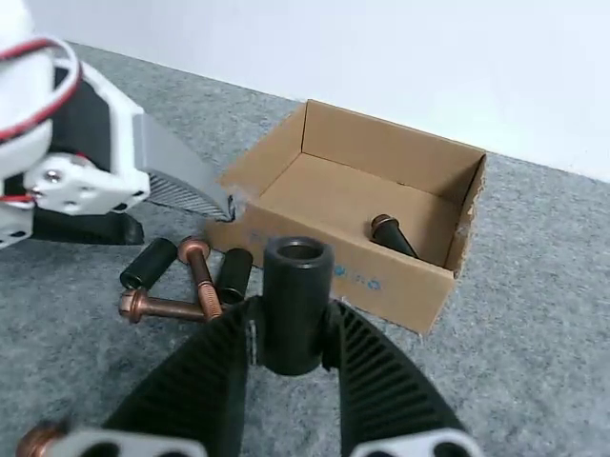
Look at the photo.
what depth is the spot at pixel (66, 125) at
I need it in inches. Leave out the unit.
Answer:
5.2
Verify: the spot at pixel (205, 274) has smaller depth from the camera than the spot at pixel (528, 56). Return a boolean.
Answer:
True
Which has the lower depth value, the spot at pixel (178, 321) or the spot at pixel (597, 230)?
Answer:
spot at pixel (178, 321)
Please determine how far apart the spot at pixel (528, 56) and the spot at pixel (468, 100) are. I need it in inches. Leave out the unit.
Answer:
2.4
Give me the direct distance from the spot at pixel (314, 183) to the spot at pixel (597, 230). I need it in inches. Leave out the unit.
Answer:
9.2
The spot at pixel (468, 100) is less than 10 inches from camera, true? Return a boolean.
Answer:
False
